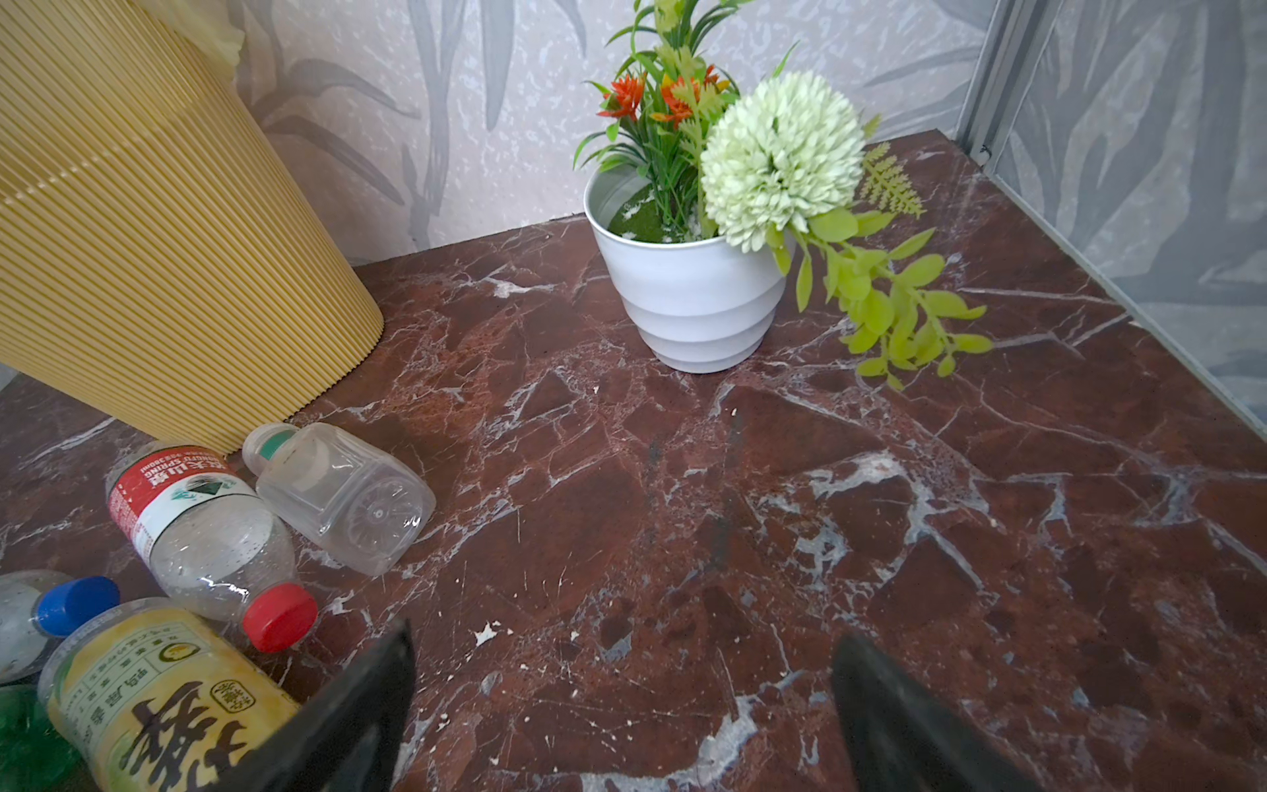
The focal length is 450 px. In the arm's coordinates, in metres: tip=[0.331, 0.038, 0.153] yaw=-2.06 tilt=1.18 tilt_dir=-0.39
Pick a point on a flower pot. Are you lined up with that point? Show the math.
Flower pot: pixel (701, 292)
Spot straight below the gripper: (685, 733)
Error right in the image ≈ 0.037 m
Error up in the image ≈ 0.176 m
Image right, in the arm's axes = (cos(yaw), sin(yaw)) = (cos(-2.06), sin(-2.06)) = (-0.470, -0.883)
Image up, in the arm's axes = (-sin(yaw), cos(yaw)) = (0.883, -0.470)
Move = error right × image right + error up × image up = 0.037 × (-0.470, -0.883) + 0.176 × (0.883, -0.470) = (0.138, -0.115) m
Goal = tip + move = (0.331, 0.038) + (0.138, -0.115) = (0.469, -0.077) m
Length of the move = √(0.138² + (-0.115)²) = 0.180 m
Lined up (within 0.02 m)? 0.180 ≥ 0.02, so no
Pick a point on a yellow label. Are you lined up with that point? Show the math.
Yellow label: pixel (160, 702)
Spot straight below the gripper: (685, 733)
Error right in the image ≈ -0.231 m
Error up in the image ≈ 0.011 m
Image right, in the arm's axes = (cos(yaw), sin(yaw)) = (cos(-2.06), sin(-2.06)) = (-0.470, -0.883)
Image up, in the arm's axes = (-sin(yaw), cos(yaw)) = (0.883, -0.470)
Move = error right × image right + error up × image up = -0.231 × (-0.470, -0.883) + 0.011 × (0.883, -0.470) = (0.118, 0.199) m
Goal = tip + move = (0.331, 0.038) + (0.118, 0.199) = (0.449, 0.237) m
Length of the move = √(0.118² + 0.199²) = 0.231 m
Lined up (within 0.02 m)? 0.231 ≥ 0.02, so no
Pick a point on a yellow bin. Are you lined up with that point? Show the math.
Yellow bin: pixel (187, 306)
Spot straight below the gripper: (685, 733)
Error right in the image ≈ -0.309 m
Error up in the image ≈ 0.224 m
Image right, in the arm's axes = (cos(yaw), sin(yaw)) = (cos(-2.06), sin(-2.06)) = (-0.470, -0.883)
Image up, in the arm's axes = (-sin(yaw), cos(yaw)) = (0.883, -0.470)
Move = error right × image right + error up × image up = -0.309 × (-0.470, -0.883) + 0.224 × (0.883, -0.470) = (0.343, 0.168) m
Goal = tip + move = (0.331, 0.038) + (0.343, 0.168) = (0.674, 0.206) m
Length of the move = √(0.343² + 0.168²) = 0.382 m
Lined up (within 0.02 m)? 0.382 ≥ 0.02, so no
